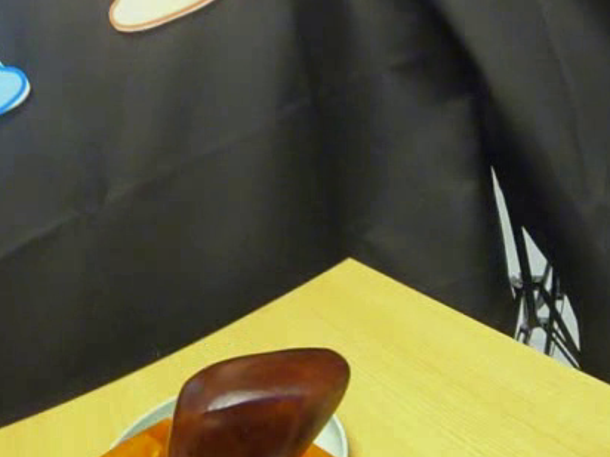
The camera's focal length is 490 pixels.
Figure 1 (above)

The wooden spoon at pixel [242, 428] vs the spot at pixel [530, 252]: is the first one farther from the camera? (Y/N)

N

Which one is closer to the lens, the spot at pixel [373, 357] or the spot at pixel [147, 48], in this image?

The spot at pixel [373, 357]

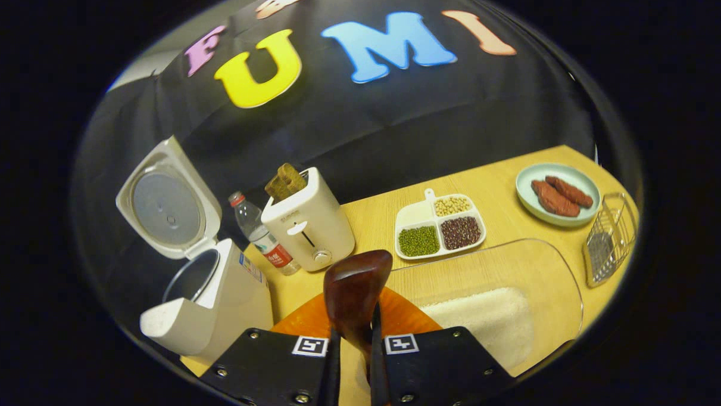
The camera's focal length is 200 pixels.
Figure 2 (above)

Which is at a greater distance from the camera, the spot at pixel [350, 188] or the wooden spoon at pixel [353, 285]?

The spot at pixel [350, 188]

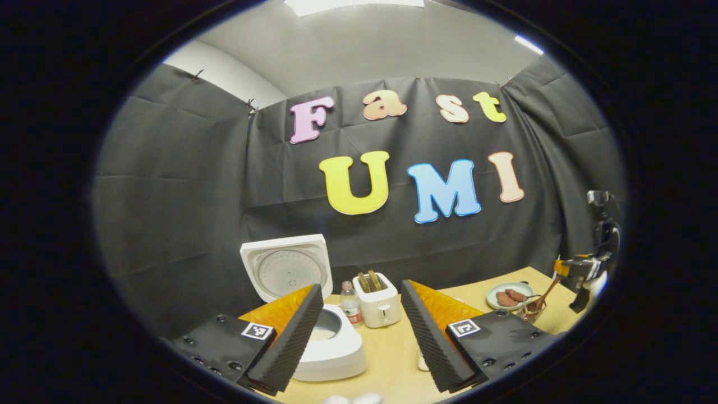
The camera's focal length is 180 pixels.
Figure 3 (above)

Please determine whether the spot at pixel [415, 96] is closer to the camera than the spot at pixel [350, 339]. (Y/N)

N

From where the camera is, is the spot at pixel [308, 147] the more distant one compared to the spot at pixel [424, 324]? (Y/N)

Y

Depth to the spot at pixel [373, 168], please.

88.9 cm

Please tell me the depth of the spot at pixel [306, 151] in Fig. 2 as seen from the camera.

55.0 cm

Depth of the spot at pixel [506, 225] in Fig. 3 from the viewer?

74.9 cm

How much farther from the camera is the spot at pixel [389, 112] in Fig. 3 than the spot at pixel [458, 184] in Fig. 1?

24.2 cm

